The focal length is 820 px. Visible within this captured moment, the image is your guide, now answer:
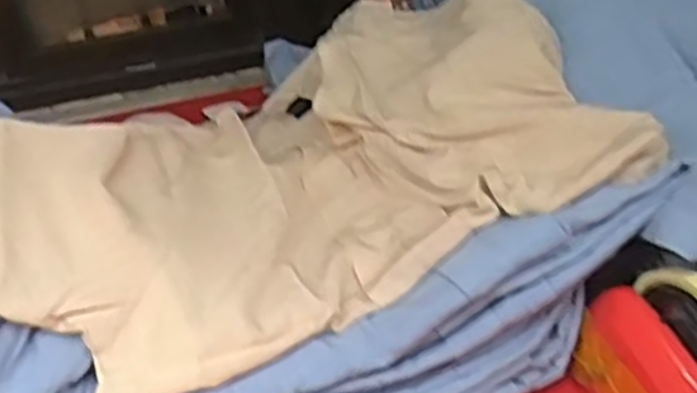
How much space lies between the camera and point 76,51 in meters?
1.314

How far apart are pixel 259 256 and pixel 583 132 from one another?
0.254 meters

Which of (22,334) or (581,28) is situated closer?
(22,334)

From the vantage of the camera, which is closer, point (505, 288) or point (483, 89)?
point (505, 288)

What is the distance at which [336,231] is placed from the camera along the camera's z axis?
67.7 cm

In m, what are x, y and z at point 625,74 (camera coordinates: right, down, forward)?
(0.228, -0.101, 0.705)

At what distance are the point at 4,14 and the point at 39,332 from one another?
83.2 centimetres

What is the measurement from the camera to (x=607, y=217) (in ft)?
1.867

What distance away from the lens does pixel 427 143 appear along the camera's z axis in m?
0.644

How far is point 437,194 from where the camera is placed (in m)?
0.622

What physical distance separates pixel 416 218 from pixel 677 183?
0.601 ft

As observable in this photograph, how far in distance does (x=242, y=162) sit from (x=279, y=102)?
0.161m

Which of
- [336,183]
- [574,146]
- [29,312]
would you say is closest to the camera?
[29,312]

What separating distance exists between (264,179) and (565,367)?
0.889 feet

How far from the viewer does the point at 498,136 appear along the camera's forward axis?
653 millimetres

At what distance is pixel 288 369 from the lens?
1.855 ft

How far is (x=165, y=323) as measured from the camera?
1.824 ft

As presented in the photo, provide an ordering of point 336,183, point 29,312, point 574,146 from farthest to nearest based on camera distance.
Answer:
point 336,183, point 574,146, point 29,312

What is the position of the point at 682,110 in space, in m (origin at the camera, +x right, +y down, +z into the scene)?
(0.260, -0.067, 0.671)

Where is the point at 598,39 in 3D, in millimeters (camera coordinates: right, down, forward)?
(209, -131, 716)

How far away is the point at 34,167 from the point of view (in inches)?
23.14

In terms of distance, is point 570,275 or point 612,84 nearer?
point 570,275

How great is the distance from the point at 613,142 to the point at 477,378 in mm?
192
